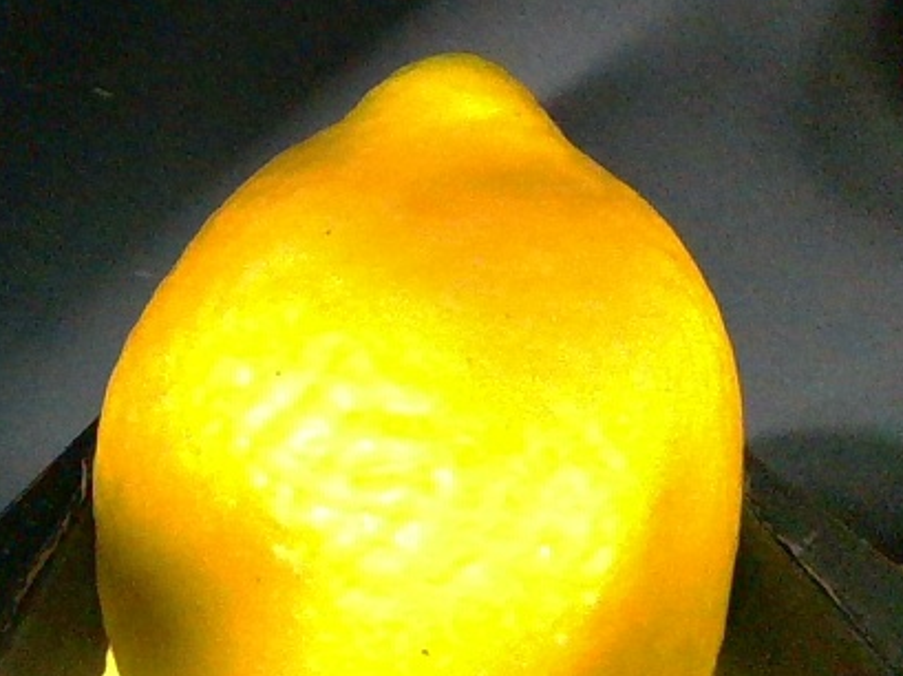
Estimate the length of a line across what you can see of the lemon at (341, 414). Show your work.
True span ≈ 5.9 cm
Endpoints: (102, 414), (740, 414)
Apparent span = 740 − 102 = 638 px
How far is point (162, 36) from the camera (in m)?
0.18
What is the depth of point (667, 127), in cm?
15.8
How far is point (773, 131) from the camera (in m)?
0.15
